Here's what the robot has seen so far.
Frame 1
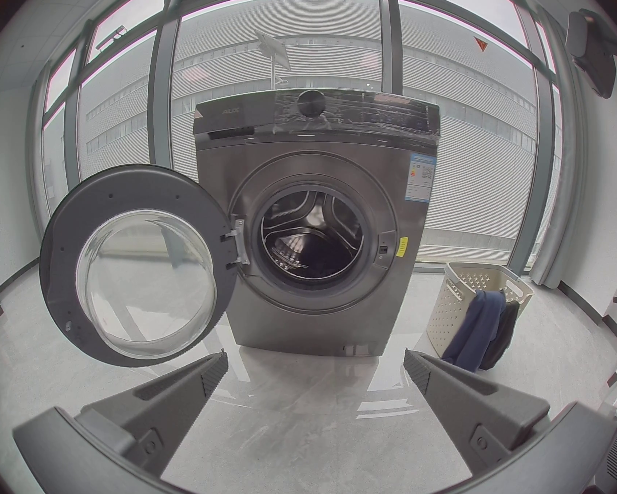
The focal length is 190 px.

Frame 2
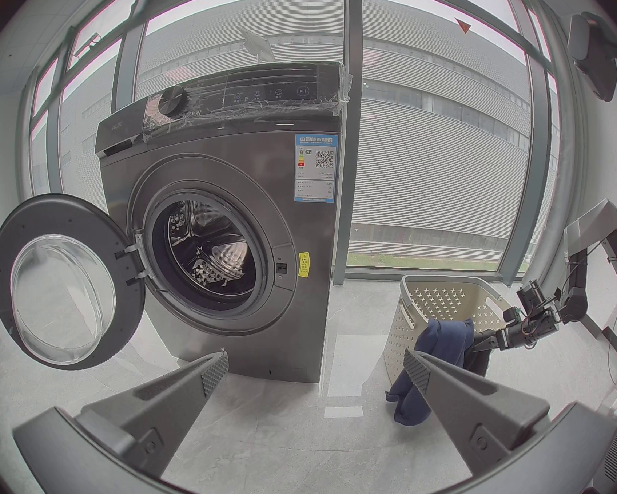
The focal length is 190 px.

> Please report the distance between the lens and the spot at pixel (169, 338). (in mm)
538 mm
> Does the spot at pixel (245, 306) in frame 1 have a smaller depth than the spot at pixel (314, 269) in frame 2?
No
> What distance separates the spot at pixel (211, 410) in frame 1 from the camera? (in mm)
443 mm
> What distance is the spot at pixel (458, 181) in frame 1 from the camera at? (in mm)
1087 mm
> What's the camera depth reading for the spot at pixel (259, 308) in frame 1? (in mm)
591 mm
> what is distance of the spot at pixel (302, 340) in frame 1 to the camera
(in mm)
635 mm
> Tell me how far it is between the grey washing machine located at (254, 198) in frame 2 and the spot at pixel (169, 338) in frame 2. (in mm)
618 mm
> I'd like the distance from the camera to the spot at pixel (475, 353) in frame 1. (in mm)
430 mm
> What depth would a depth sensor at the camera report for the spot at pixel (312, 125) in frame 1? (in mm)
364 mm
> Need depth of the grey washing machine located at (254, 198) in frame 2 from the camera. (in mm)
329 mm
